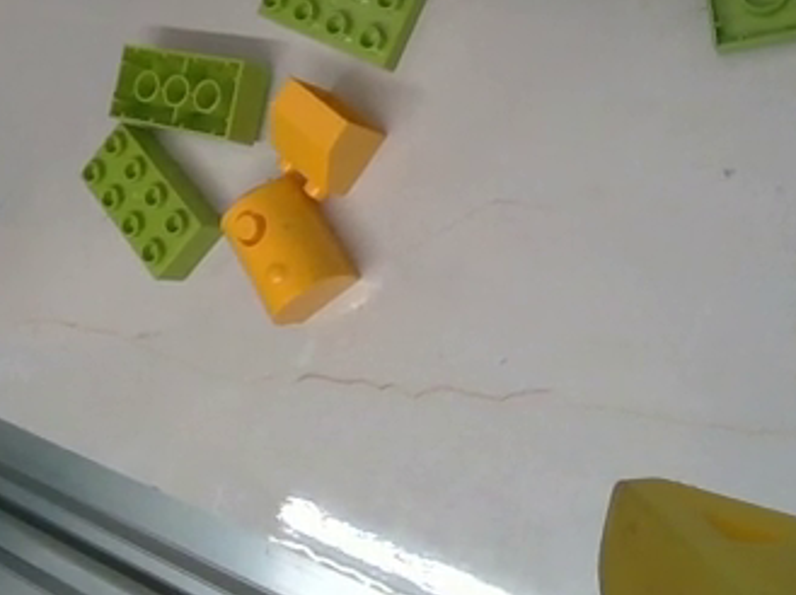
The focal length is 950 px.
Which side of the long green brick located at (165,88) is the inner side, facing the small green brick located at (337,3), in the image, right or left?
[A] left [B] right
B
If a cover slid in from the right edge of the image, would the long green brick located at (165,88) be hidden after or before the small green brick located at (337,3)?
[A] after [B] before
A
